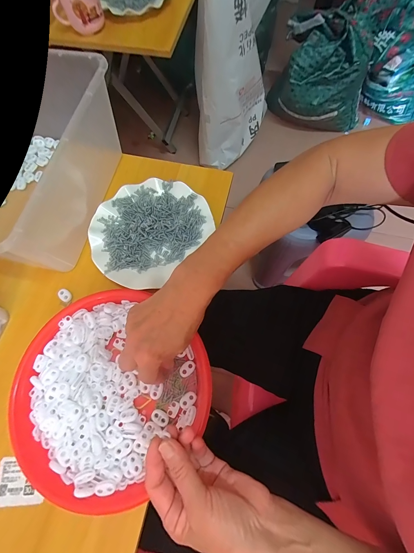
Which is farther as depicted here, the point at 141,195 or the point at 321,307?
the point at 321,307

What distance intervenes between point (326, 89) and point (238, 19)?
16.29 inches

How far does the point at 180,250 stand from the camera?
385 mm

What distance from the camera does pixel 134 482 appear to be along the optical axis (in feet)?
0.964

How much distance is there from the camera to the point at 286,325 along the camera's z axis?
48.3cm

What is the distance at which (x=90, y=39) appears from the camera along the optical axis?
0.547m

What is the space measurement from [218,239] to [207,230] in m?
0.117

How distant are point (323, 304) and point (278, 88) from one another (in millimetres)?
880

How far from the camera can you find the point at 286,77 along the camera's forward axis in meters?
0.861

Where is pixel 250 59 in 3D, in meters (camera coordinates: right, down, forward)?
(0.126, -0.635, 0.730)

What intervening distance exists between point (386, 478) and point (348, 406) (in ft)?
0.286

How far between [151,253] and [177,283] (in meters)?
0.138

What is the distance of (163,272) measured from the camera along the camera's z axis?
0.372 m

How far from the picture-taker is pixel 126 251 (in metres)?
0.379

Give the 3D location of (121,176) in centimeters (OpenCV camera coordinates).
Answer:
(-15.6, -18.4, 46.3)

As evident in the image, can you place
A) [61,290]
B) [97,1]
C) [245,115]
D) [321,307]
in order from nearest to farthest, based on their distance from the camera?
1. [61,290]
2. [321,307]
3. [97,1]
4. [245,115]

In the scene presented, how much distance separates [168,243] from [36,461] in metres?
0.312

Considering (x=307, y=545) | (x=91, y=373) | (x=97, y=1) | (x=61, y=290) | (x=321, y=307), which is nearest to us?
(x=307, y=545)

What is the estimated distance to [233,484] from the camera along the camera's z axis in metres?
0.243

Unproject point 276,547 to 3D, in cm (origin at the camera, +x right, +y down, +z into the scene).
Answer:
(5.4, 21.3, 20.5)

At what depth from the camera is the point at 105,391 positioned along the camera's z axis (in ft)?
1.060

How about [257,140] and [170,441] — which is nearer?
[170,441]

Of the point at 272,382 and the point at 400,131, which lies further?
the point at 272,382
